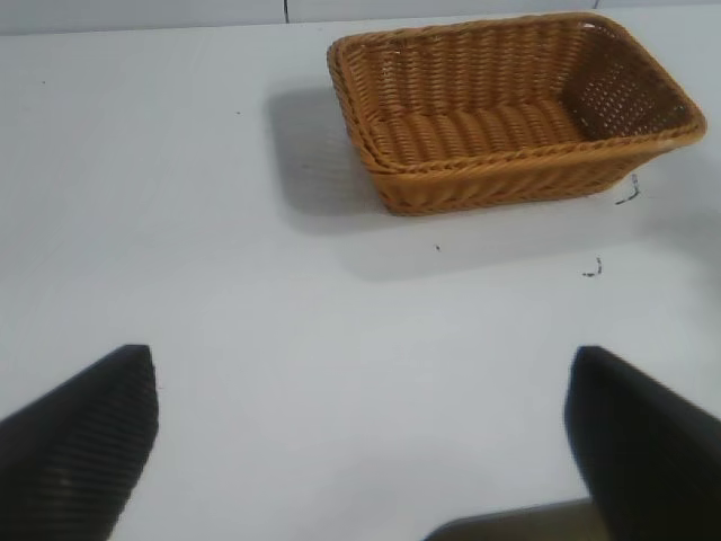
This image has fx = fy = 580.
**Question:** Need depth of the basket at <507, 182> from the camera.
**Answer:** 42.3cm

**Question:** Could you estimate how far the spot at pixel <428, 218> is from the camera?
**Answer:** 45.8cm

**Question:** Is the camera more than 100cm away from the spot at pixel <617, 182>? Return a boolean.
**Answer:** false

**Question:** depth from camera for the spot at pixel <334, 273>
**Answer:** 42.4cm

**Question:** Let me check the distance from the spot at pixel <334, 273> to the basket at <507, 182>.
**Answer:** 14.2cm

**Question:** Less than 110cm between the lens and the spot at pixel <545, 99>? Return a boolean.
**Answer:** true

